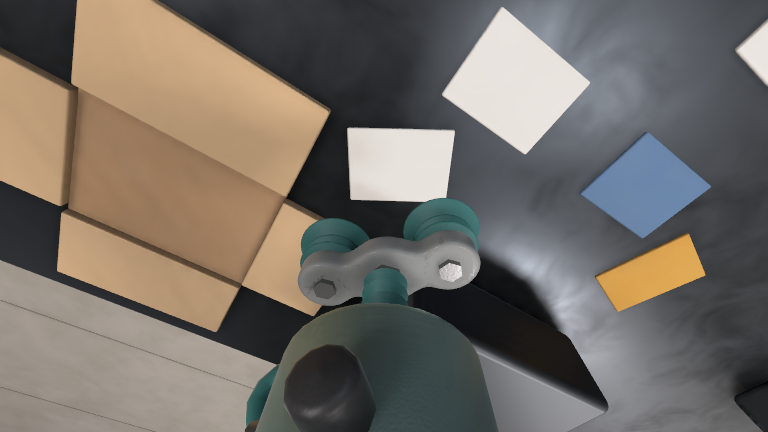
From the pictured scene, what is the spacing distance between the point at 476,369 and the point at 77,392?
10.135ft

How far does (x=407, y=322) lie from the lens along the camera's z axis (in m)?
0.06

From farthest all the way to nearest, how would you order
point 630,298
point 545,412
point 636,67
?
1. point 630,298
2. point 545,412
3. point 636,67

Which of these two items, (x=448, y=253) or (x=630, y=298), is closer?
(x=448, y=253)

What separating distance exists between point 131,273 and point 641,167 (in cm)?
45.7

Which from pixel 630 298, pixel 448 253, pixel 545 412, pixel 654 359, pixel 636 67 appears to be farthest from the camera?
pixel 654 359

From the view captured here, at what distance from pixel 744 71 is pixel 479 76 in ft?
0.57

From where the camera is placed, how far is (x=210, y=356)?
5.781ft

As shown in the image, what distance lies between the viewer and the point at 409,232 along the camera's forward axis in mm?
128

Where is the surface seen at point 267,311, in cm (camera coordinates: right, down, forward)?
(-12.7, 10.4, 32.4)

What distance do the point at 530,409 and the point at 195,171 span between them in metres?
0.35

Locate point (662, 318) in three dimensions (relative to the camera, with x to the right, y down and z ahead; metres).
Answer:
(0.291, 0.107, 0.310)

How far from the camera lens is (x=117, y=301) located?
0.32m

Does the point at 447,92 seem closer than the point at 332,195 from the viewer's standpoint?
Yes

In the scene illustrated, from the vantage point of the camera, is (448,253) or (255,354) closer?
(448,253)

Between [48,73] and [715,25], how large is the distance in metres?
0.44

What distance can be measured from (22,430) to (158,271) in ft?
12.06

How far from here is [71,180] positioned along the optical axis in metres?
0.25

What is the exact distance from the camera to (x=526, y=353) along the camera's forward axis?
9.74 inches

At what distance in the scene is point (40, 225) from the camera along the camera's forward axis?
0.906 feet

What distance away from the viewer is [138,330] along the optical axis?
1.66m

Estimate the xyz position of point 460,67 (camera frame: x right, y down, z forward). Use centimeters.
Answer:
(5.1, -9.9, 19.7)

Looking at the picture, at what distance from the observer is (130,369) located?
185.6cm
